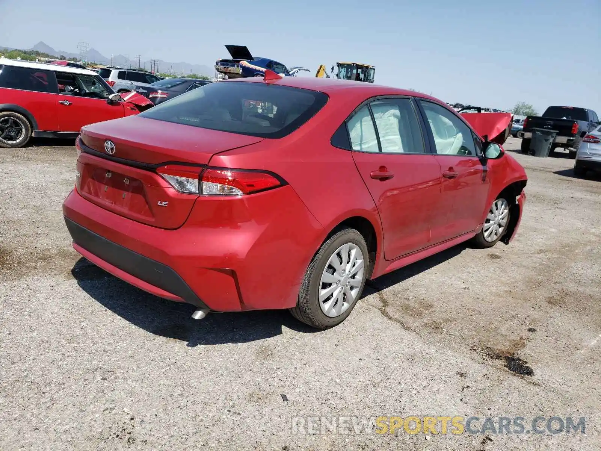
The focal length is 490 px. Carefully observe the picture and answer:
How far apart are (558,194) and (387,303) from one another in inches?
292

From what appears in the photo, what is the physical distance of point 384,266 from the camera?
3.70 metres

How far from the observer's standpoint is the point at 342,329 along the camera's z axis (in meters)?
3.41

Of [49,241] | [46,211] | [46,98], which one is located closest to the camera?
[49,241]

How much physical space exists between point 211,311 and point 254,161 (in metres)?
0.88

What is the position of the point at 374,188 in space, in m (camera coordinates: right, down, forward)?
(0.51, -0.26, 3.34)

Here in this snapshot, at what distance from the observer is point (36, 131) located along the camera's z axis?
8.95m

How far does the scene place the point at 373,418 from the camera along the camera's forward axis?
8.30 feet

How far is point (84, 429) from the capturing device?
2240mm

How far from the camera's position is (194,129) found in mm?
2947

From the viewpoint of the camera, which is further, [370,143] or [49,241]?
[49,241]

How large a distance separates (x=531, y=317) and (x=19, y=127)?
8.87 m

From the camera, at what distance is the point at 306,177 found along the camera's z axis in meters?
2.86

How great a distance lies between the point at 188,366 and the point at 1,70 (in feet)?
26.7

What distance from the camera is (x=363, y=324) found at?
11.5 ft

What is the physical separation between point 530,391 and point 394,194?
5.00 ft

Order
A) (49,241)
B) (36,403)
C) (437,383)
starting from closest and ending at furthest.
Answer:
1. (36,403)
2. (437,383)
3. (49,241)

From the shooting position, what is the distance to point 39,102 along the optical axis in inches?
347

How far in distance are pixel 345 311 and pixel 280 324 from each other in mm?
465

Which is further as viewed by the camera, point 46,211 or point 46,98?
point 46,98

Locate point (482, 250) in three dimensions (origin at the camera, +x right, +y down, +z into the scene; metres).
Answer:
(2.08, 0.29, 5.57)

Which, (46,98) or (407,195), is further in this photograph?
(46,98)

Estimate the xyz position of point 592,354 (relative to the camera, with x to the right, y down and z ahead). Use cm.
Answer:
(206, 91, 344)
